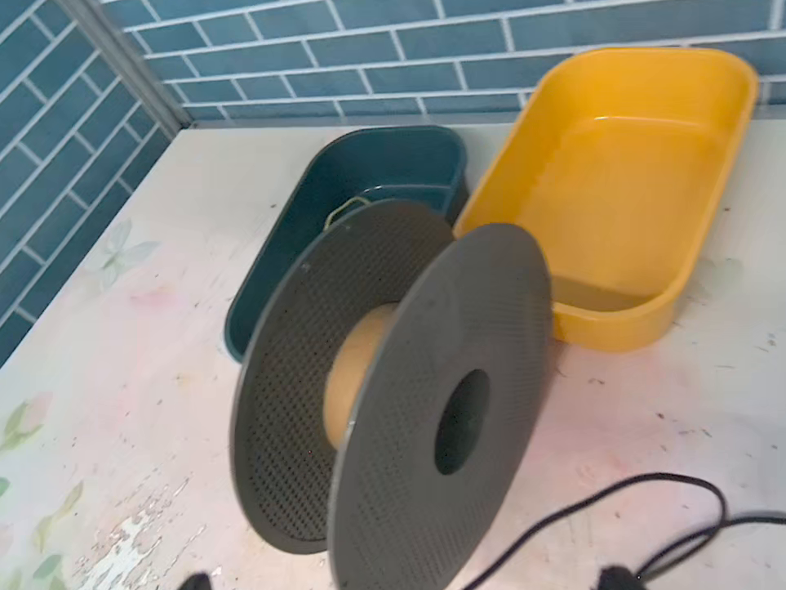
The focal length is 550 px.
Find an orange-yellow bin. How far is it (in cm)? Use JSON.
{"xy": [610, 170], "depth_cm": 47.6}
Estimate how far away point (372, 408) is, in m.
0.218
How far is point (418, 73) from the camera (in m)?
0.617
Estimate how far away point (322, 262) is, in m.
0.268
